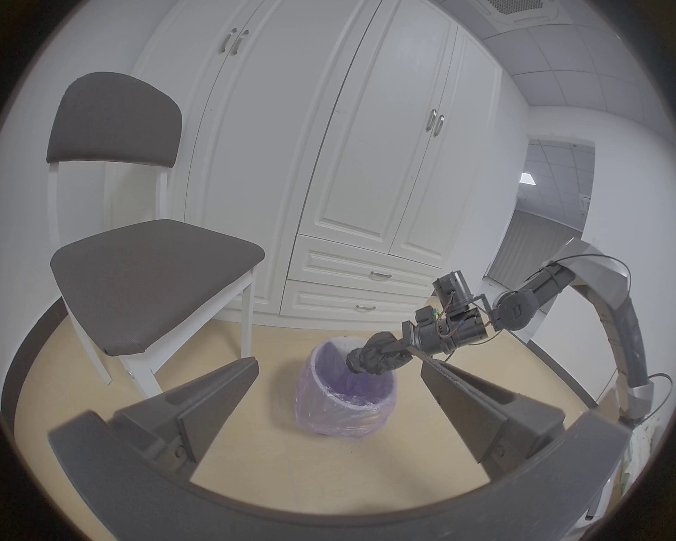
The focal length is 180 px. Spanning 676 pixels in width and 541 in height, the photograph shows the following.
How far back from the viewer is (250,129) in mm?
439

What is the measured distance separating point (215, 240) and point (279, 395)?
504mm

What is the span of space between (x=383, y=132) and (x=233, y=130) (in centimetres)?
50.3

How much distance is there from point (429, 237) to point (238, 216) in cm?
81.2

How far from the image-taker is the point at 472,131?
2.001 ft

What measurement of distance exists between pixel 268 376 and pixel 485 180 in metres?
2.383

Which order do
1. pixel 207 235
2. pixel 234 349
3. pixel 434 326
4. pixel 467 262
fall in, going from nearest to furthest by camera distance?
1. pixel 434 326
2. pixel 207 235
3. pixel 234 349
4. pixel 467 262

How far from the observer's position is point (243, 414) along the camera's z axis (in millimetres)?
408

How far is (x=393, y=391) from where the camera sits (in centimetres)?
38.0

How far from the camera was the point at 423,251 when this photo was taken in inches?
32.74

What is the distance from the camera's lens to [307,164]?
21.23 inches

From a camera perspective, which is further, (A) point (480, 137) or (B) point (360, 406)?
(A) point (480, 137)

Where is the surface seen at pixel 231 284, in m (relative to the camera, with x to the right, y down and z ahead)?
(-0.222, 0.029, 0.349)

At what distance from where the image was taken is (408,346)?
0.288 m

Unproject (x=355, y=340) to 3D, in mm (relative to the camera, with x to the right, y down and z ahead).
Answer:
(52, 207, 521)

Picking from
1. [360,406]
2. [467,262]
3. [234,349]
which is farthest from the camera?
[467,262]

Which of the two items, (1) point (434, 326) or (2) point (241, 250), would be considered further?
(2) point (241, 250)

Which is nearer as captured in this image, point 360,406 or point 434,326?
point 434,326

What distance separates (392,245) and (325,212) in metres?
0.329

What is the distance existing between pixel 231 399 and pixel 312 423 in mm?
369

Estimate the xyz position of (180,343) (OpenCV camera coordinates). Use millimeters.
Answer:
(-229, 106, 203)

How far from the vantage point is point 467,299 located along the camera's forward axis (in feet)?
0.838

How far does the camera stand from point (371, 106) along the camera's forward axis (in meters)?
0.493
